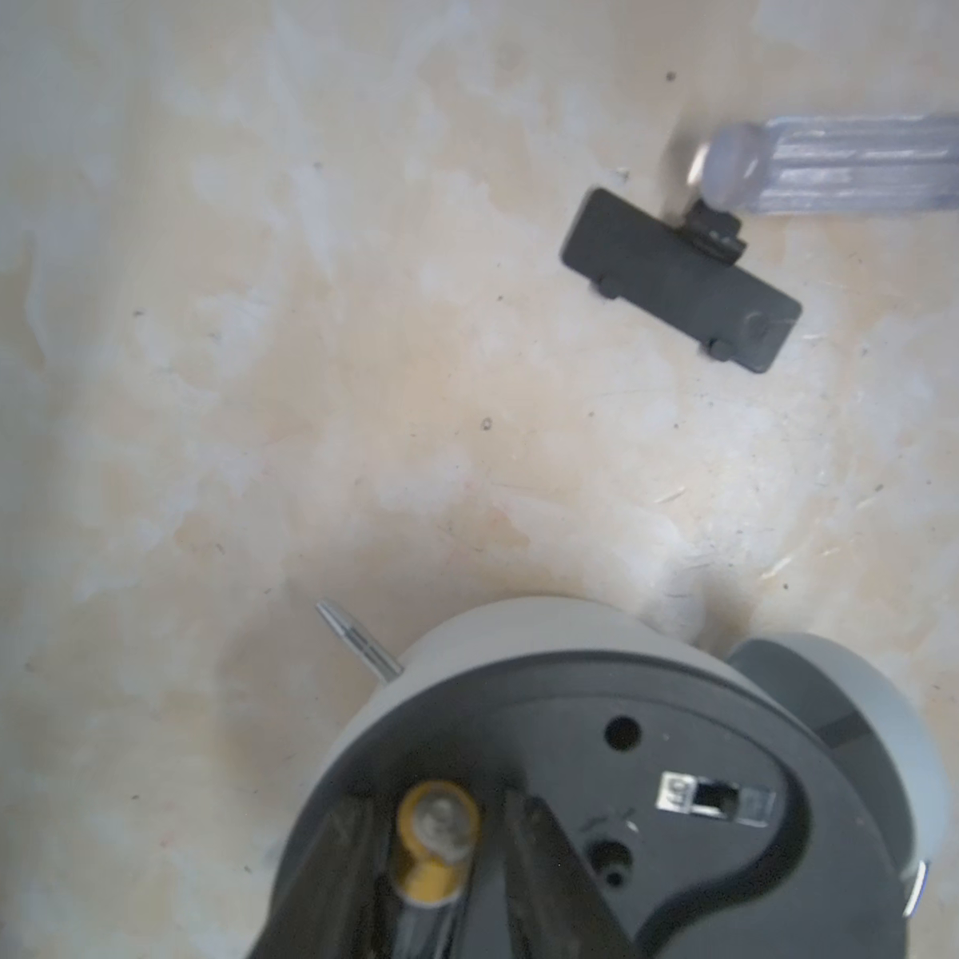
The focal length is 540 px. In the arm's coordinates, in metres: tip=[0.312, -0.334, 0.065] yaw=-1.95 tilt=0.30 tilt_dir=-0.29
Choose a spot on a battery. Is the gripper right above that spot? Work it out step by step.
Battery: at (438, 827)
Spot straight below the gripper: (422, 810)
Offset right in the picture ~ 0.004 m
Offset up in the picture ~ 0.010 m, ignoring height (the point only appears below the landing spot because of the viewpoint)
Picture right, in the arm's axes = (cos(yaw), sin(yaw)) = (cos(-1.95), sin(-1.95)) = (-0.370, -0.929)
Picture up, in the arm's axes = (-sin(yaw), cos(yaw)) = (0.929, -0.370)
Move = offset right * picture right + offset up * picture up = 0.004 * (-0.370, -0.929) + 0.010 * (0.929, -0.370) = (0.008, -0.007) m
Goal = tip + move = (0.312, -0.334) + (0.008, -0.007) = (0.320, -0.341) m
Length of the move = sqrt(0.008**2 + (-0.007)**2) = 0.011 m
Lined up (within 0.02 m)? 0.011 < 0.02, so yes
